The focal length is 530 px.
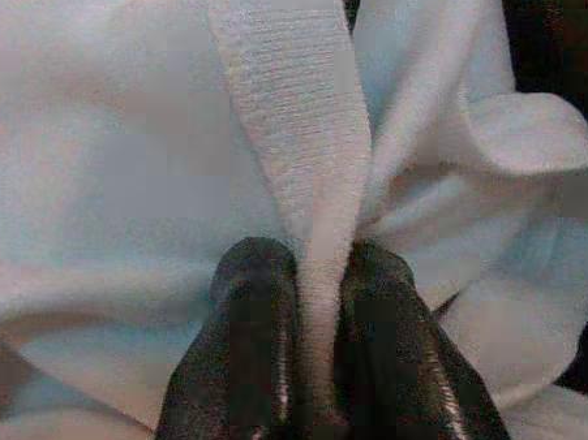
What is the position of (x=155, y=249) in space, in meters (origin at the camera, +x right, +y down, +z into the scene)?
(-0.025, 0.005, 0.094)

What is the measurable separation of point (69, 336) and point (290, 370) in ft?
0.154

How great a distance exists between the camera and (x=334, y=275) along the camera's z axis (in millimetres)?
79

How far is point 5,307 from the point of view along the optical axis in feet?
0.271

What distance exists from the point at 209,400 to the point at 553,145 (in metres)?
0.090

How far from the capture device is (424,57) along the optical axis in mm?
99

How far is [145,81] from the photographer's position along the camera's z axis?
3.56 inches

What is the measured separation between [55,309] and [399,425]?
0.059 m

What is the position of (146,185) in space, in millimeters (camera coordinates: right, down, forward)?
(-27, -6, 94)

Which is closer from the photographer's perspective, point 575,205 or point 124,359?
point 124,359

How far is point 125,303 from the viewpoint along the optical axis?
0.296 ft

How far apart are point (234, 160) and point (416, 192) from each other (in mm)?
35

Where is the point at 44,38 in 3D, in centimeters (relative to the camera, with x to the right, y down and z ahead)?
(-4.5, -3.3, 9.5)

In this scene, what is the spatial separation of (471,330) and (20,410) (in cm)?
9.0

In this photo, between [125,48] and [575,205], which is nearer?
[125,48]

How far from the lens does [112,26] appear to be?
0.092m

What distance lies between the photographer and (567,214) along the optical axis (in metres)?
0.124

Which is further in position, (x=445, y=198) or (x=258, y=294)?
(x=445, y=198)

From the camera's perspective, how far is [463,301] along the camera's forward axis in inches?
4.49

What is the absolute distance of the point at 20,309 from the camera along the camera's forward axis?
0.274 feet

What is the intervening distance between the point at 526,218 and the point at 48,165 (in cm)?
9.9
